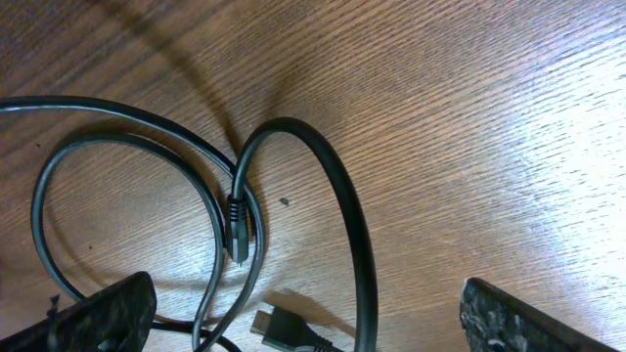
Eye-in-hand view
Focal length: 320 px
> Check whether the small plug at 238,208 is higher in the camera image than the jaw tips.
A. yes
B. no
A
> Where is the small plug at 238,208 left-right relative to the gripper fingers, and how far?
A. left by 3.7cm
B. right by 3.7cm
A
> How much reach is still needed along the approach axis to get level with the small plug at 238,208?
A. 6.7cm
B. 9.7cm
A
